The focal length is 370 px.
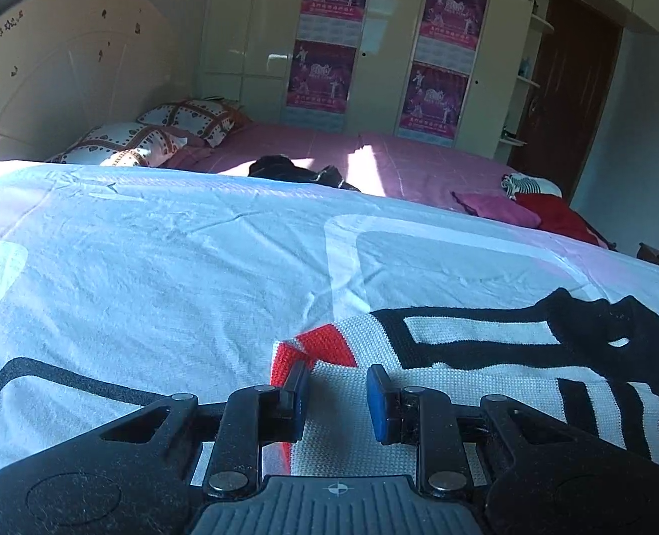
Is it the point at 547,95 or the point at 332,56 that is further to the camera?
the point at 547,95

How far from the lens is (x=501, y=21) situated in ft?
6.303

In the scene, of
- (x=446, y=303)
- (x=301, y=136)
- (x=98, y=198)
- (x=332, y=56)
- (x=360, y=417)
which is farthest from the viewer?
(x=332, y=56)

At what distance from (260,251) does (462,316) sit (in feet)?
0.450

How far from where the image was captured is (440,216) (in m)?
0.351

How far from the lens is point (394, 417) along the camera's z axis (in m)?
0.100

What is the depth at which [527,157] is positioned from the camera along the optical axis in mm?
2898

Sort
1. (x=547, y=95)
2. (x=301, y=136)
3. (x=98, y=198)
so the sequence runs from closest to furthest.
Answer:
1. (x=98, y=198)
2. (x=301, y=136)
3. (x=547, y=95)

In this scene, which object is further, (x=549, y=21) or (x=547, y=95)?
(x=547, y=95)

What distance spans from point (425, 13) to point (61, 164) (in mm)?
2371

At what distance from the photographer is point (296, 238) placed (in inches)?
10.65

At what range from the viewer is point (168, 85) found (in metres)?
1.668

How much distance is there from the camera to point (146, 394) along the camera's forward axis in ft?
0.468

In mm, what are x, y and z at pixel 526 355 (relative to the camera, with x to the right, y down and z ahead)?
(115, 51, 195)

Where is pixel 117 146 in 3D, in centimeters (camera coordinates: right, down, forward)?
(-56.5, -32.7, 85.9)

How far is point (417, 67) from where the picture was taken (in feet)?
7.078

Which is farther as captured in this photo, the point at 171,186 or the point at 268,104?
the point at 268,104

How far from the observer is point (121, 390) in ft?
0.463

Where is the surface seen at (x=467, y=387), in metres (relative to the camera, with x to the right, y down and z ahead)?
(0.060, 0.052, 0.151)

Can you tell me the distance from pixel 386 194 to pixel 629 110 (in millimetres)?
2969

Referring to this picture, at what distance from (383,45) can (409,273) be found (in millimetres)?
2334

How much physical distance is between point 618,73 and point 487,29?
1.644 metres

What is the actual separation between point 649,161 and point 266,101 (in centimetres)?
299.0
